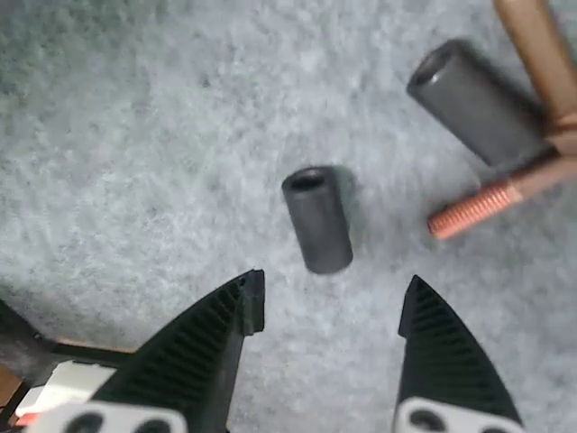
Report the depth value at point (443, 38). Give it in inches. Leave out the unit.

4.5

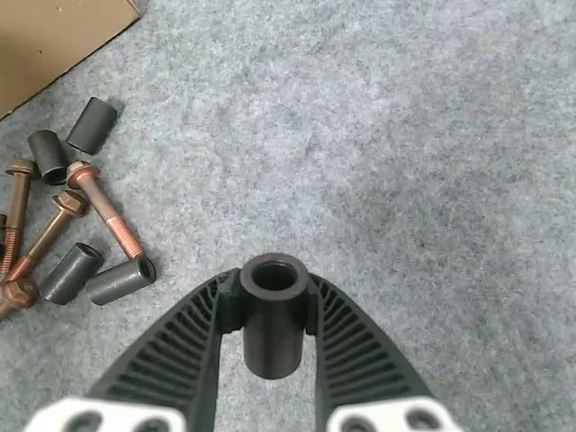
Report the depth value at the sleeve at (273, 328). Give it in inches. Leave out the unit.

4.7

